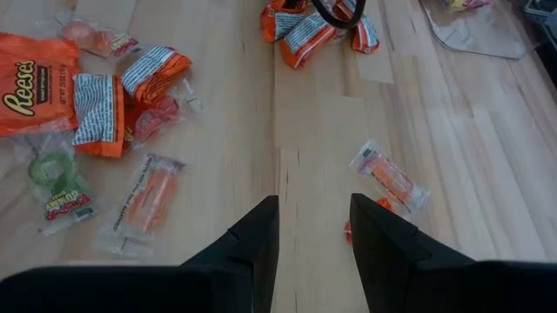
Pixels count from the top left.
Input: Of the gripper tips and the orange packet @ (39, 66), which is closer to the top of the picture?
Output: the orange packet @ (39, 66)
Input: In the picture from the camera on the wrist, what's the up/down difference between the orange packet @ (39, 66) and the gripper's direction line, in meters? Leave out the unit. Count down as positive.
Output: -0.05
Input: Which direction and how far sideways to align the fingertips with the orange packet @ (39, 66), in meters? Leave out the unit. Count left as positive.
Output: 0.19
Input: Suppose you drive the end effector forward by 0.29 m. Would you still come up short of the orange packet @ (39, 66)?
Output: nope
